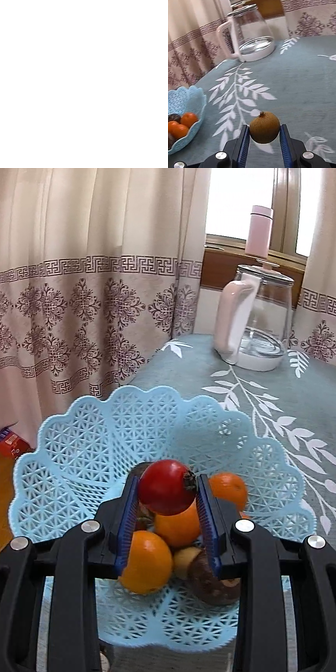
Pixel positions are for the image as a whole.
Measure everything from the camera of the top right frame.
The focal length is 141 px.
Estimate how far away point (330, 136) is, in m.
0.186
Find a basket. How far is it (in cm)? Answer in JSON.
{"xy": [190, 95], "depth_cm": 33.4}
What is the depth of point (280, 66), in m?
0.392
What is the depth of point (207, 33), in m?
0.686
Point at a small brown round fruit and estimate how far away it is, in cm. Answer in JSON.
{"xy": [264, 127], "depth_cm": 11.3}
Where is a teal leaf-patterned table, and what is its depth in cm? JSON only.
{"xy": [322, 88], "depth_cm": 27.2}
